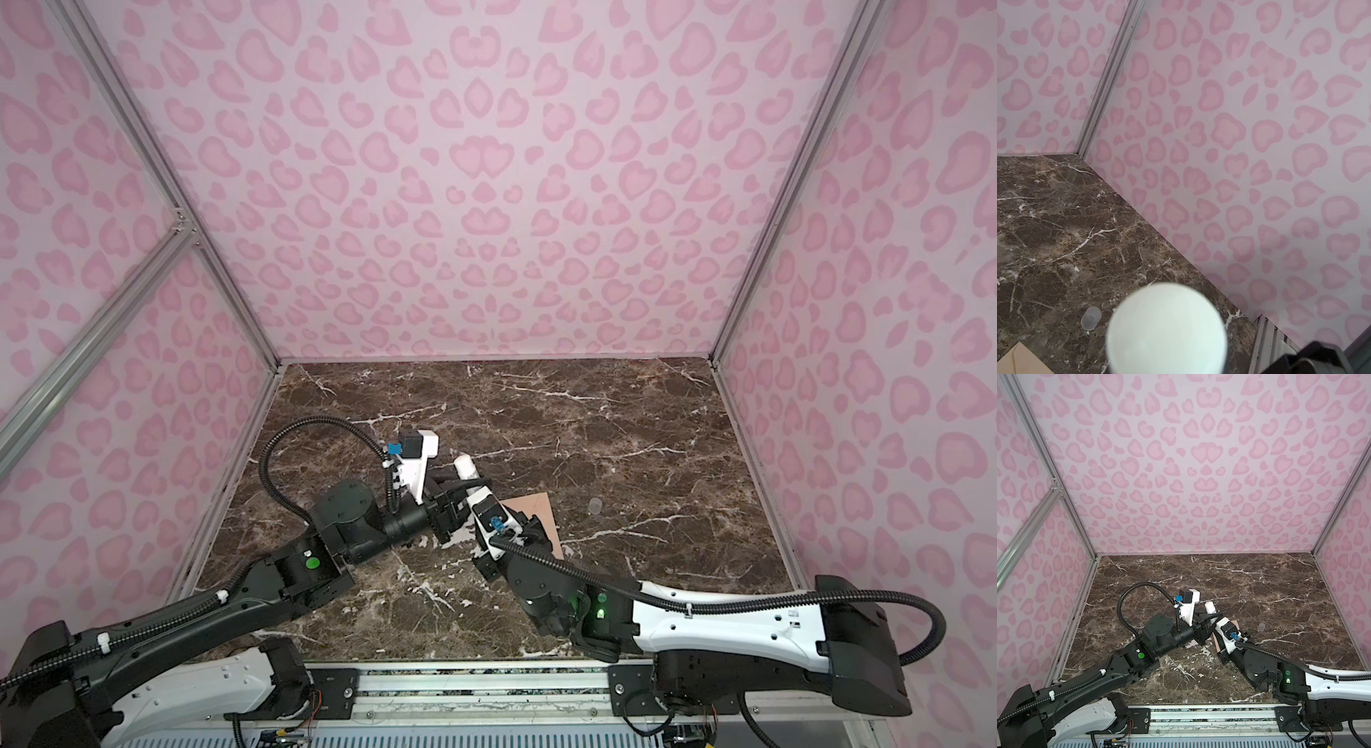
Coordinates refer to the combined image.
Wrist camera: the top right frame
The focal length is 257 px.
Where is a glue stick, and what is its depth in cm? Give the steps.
Pixel: (1165, 340)
Endpoints: (1108, 361), (1225, 361)
Span in pixels = 1225 - 1108 = 117 px
True span ~ 2.5 cm
Distance from the camera = focal length * true span / span in pixels = 257 * 2.5 / 117 = 5.5 cm
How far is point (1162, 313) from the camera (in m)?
0.060
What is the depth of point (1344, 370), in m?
0.122
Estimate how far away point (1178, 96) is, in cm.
70.1
